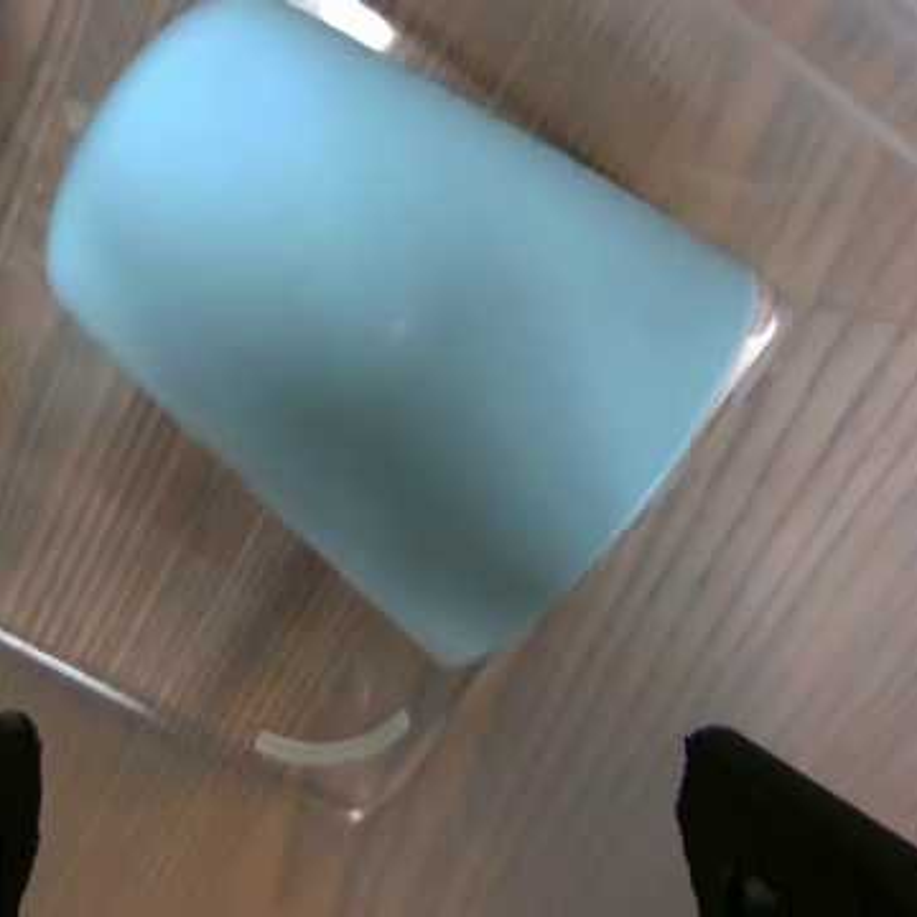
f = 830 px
Operator: How far is the container @ (x=882, y=594) beyond where the jaws currently end, along the gripper axis, in cm? Use a full sentence.
Robot: For the fingertips to be even with the container @ (x=882, y=594), the arm must advance 8.5 centimetres.
Operator: How much left-right adjustment before the fingers are lined up with the container @ (x=882, y=594), in cm? Use a full sentence.
Robot: I need to move sideways to line up with the container @ (x=882, y=594), and the move is 11.9 centimetres right.
